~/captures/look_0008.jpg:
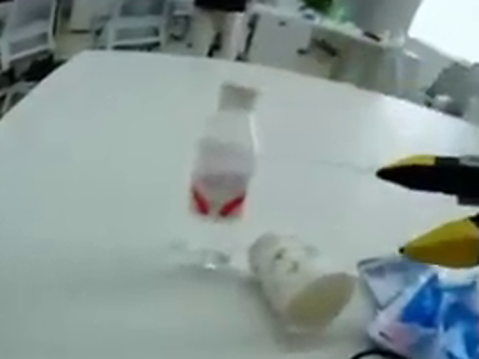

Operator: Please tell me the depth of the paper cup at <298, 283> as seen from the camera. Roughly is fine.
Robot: 0.3 m
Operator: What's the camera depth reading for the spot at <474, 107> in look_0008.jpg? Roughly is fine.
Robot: 2.0 m
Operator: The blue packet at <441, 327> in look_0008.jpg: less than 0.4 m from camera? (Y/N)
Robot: Y
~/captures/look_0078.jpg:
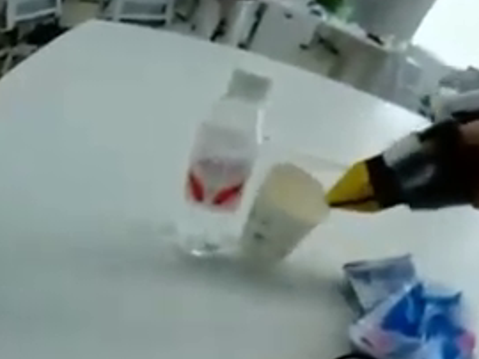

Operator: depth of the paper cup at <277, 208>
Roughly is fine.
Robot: 0.3 m
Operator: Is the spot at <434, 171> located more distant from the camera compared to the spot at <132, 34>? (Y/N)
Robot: N
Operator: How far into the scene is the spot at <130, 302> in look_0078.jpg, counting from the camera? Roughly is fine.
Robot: 0.3 m
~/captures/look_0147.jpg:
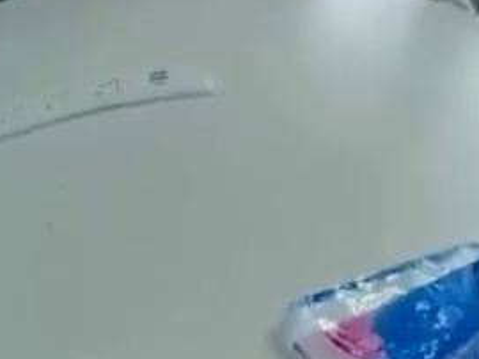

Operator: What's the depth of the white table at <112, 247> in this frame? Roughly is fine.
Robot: 0.2 m
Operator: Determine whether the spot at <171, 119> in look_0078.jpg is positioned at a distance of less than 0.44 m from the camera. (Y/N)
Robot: N
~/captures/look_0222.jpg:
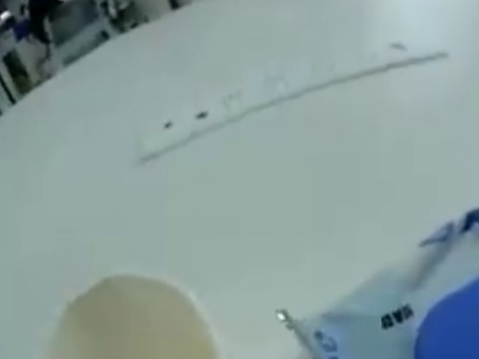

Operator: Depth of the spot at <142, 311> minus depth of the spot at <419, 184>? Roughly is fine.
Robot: -0.1 m
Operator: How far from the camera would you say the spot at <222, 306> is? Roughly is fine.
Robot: 0.2 m
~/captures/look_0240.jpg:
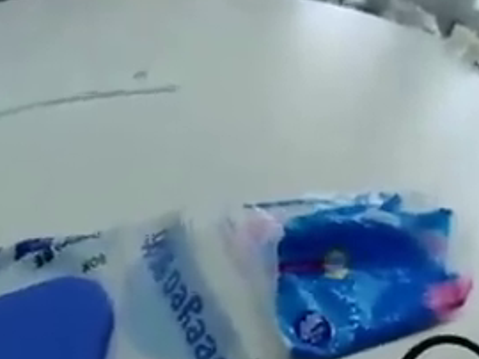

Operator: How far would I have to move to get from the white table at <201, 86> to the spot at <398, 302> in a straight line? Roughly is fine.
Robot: 0.3 m
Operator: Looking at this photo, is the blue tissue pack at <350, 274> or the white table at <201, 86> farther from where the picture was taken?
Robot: the white table
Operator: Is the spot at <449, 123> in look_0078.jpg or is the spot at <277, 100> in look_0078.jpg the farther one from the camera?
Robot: the spot at <277, 100> in look_0078.jpg
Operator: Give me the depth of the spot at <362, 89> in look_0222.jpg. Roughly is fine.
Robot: 0.3 m
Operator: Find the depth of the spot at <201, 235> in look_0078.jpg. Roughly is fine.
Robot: 0.4 m
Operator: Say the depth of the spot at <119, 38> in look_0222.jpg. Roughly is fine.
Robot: 0.8 m
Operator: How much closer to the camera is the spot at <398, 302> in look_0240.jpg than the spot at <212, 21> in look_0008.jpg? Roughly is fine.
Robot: 2.5 m
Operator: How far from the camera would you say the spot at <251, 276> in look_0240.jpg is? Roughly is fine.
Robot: 0.2 m
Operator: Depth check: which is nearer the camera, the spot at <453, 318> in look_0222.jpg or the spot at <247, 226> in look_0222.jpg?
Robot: the spot at <453, 318> in look_0222.jpg
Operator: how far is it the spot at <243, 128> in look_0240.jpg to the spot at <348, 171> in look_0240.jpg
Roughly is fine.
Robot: 0.1 m
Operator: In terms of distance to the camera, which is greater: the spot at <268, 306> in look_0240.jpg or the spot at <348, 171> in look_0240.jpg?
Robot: the spot at <348, 171> in look_0240.jpg
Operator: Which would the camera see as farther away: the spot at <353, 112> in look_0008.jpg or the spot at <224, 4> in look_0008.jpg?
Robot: the spot at <224, 4> in look_0008.jpg
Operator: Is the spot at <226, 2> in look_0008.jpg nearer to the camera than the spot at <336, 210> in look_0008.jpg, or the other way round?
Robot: the spot at <336, 210> in look_0008.jpg
